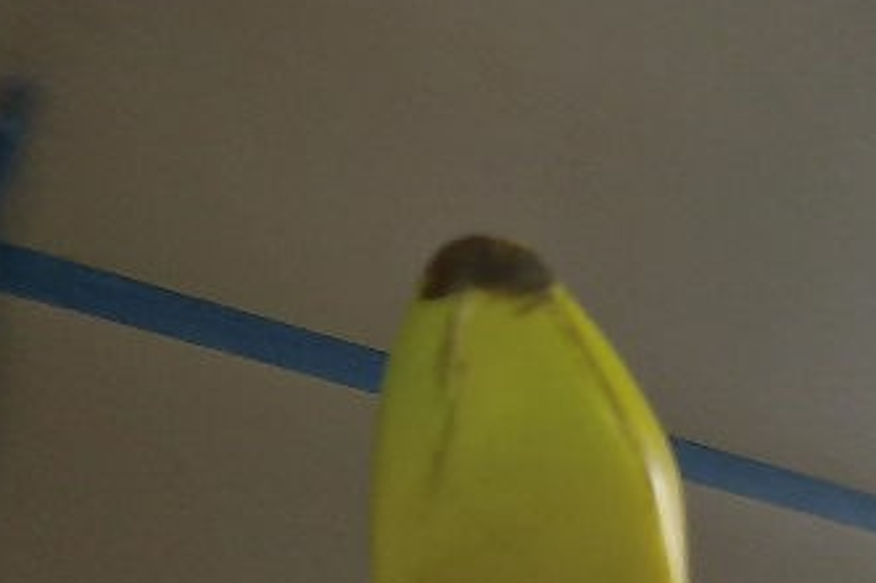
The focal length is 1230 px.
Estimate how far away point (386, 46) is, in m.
0.307
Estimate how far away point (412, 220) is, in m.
0.310
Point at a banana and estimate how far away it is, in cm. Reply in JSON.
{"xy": [529, 502], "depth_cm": 12.7}
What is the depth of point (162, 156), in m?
0.281
